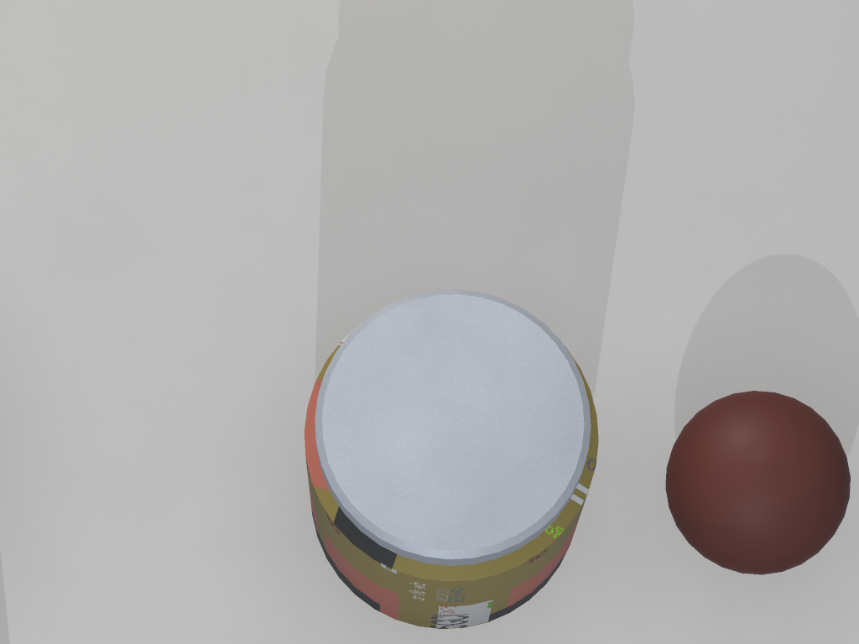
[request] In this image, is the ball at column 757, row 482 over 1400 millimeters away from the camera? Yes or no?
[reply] No
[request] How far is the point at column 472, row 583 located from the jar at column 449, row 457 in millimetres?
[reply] 41 millimeters
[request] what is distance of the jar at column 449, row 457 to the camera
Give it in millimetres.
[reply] 904 millimeters
